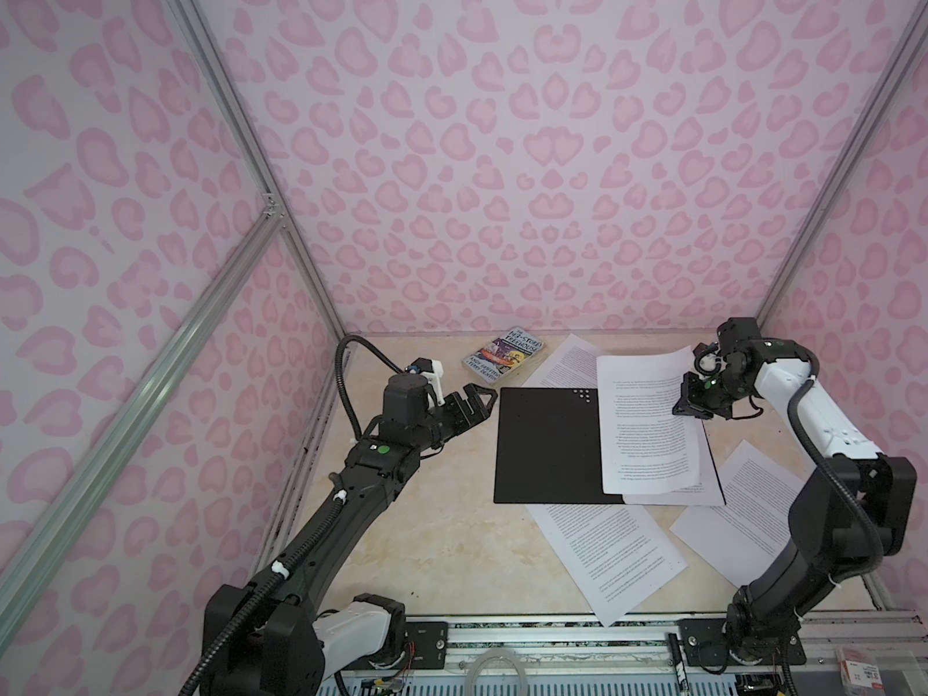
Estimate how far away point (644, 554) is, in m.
0.848
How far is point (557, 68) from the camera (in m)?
0.793
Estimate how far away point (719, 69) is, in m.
0.788
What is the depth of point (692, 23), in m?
0.744
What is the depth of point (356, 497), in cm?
52.1
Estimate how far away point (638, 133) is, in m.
0.875
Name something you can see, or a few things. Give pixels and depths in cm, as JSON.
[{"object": "colourful paperback book", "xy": [506, 352], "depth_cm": 115.9}, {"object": "clear plastic tube loop", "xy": [524, 684], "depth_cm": 71.2}]
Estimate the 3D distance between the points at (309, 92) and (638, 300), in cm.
87.1
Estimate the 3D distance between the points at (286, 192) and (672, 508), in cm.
107.1
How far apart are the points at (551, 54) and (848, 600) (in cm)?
113.1
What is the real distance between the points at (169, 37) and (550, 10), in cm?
61.1
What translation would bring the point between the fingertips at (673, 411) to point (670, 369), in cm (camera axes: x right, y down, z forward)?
1.4, -8.6, 5.5
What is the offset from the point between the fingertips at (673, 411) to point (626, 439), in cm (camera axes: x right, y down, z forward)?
-9.5, 5.7, 0.1
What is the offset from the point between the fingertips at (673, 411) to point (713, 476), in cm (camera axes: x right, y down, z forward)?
11.3, 15.0, 7.5
